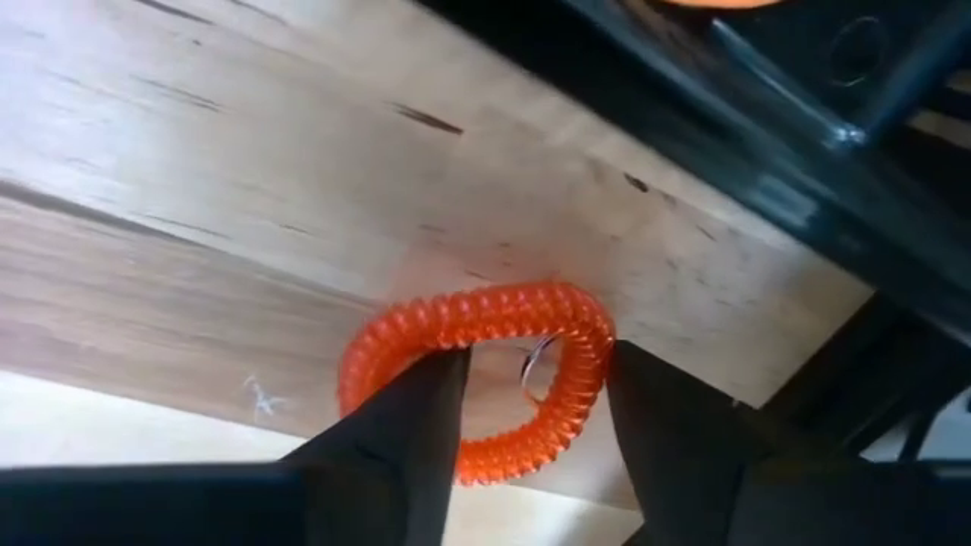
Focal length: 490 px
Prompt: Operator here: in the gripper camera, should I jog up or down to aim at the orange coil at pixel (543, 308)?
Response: up

